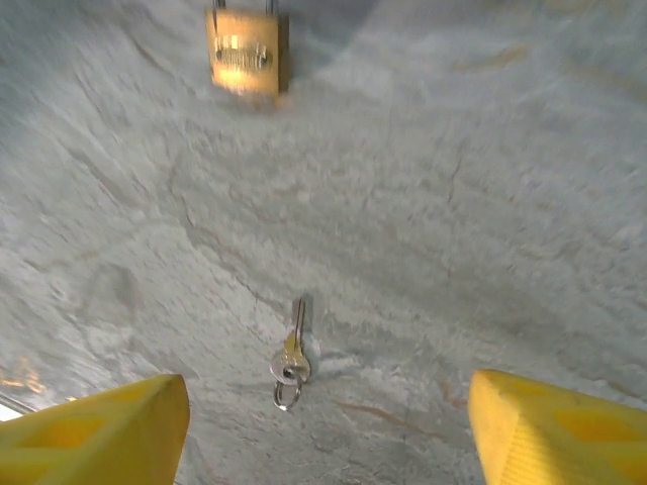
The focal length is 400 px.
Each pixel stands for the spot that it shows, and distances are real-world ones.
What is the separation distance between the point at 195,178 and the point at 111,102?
5.5 centimetres

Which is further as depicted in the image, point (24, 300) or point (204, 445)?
point (24, 300)

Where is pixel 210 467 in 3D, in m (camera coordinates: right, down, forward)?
(-0.050, 0.098, 0.169)

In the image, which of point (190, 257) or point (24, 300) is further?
point (24, 300)

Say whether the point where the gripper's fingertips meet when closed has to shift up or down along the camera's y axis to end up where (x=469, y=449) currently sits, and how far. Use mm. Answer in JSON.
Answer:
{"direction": "down", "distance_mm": 38}

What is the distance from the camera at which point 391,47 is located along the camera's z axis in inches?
5.49

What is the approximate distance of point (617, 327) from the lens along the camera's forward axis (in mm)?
123

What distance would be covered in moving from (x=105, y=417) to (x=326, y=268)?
0.09 metres

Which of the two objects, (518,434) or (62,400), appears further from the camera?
(62,400)

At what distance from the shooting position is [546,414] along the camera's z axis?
69 millimetres

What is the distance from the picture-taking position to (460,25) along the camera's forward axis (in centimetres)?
13.3

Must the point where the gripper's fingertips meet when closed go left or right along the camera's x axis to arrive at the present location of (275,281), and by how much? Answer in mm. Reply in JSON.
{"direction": "left", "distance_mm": 21}

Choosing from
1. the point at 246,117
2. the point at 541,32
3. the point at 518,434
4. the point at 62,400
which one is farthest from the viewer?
the point at 62,400

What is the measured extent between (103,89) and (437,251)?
16.0cm

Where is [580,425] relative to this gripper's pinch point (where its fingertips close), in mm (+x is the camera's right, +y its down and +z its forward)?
(46, -2, -22)

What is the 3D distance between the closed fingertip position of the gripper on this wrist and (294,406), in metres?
0.07

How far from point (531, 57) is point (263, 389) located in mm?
155

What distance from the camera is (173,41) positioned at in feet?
0.54

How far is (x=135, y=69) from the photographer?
0.17 m

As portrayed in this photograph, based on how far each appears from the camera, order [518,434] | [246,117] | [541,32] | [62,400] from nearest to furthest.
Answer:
[518,434], [541,32], [246,117], [62,400]

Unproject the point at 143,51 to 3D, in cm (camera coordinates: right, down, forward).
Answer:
(-7.9, -8.2, 16.8)

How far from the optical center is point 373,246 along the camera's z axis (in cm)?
14.5

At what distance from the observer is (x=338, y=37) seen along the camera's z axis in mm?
144

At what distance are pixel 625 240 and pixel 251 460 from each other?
0.16 meters

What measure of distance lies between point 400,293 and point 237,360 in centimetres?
7.4

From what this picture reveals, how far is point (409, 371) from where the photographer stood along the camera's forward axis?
0.14m

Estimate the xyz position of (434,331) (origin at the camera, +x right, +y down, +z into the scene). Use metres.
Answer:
(0.039, 0.032, 0.140)
